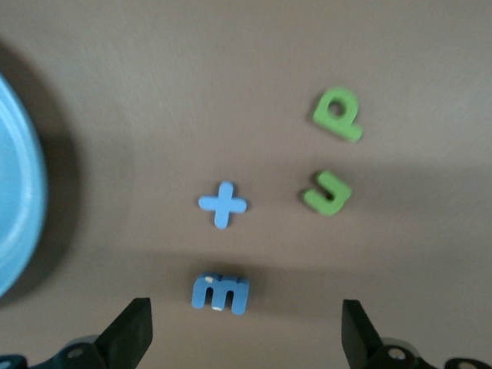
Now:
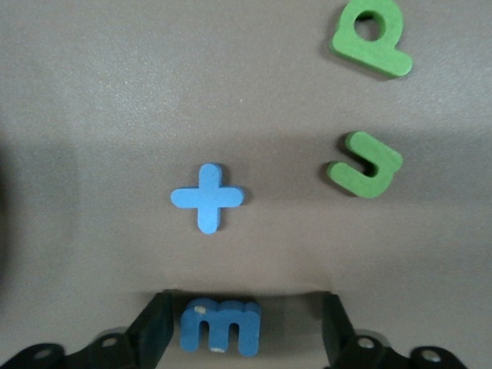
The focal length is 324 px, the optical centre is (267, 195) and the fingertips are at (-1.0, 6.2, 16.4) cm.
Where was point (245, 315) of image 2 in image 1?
[238, 285]
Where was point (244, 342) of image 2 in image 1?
[236, 304]
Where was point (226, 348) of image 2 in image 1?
[223, 308]
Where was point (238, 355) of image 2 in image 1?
[230, 313]
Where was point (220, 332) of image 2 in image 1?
[220, 296]
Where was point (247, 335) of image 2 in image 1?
[238, 299]
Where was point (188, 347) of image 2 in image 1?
[196, 305]
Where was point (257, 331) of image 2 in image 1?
[245, 297]
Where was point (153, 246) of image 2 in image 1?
[181, 232]
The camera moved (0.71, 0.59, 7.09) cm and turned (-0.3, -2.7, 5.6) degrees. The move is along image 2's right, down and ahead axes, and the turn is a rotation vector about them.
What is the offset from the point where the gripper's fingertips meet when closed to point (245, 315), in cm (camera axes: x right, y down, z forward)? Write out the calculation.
Same point in image 1: (238, 285)
Lens distortion: small
Corrected for the turn = (238, 285) rotated by (0.3, 2.7, -5.6) degrees = (262, 285)
Shift in y = 285 - 315 = -30 px
Pixels from centre = 285 - 195 = 90 px
Depth = (focal length * move down - pixels from centre * move ahead) / shift = (324 * 0.59 - 90 * 7.09) / (-30) = (191.16 - 638.1) / (-30) = -446.94 / (-30) = 14.9 cm
Right of the camera = (x - centre x) * depth / focal length = (245 - 267) * 14.9 / 324 = -1.0 cm
Down from the camera = (y - centre y) * depth / focal length = (315 - 195) * 14.9 / 324 = 5.5 cm
From the fingertips = (right, down, depth) - fingertips = (-1.0, 5.5, 14.9) - (-1.0, 6.2, 16.4) = (0.0, -0.7, -1.5) cm
Between the fingers? yes
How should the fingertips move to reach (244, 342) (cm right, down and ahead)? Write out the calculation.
Same point in image 1: (236, 304)
Lens distortion: small
Corrected for the turn = (236, 304) rotated by (0.3, 2.7, -5.6) degrees = (262, 304)
Shift in y = 304 - 342 = -38 px
Pixels from centre = 304 - 195 = 109 px
Depth = (focal length * move down - pixels from centre * move ahead) / shift = (324 * 0.59 - 109 * 7.09) / (-38) = (191.16 - 772.81) / (-38) = -581.65 / (-38) = 15.3 cm
Right of the camera = (x - centre x) * depth / focal length = (244 - 267) * 15.3 / 324 = -1.1 cm
Down from the camera = (y - centre y) * depth / focal length = (342 - 195) * 15.3 / 324 = 6.9 cm
From the fingertips = (right, down, depth) - fingertips = (-1.1, 6.9, 15.3) - (-1.0, 6.2, 16.4) = (-0.1, 0.7, -1.1) cm
Between the fingers? yes
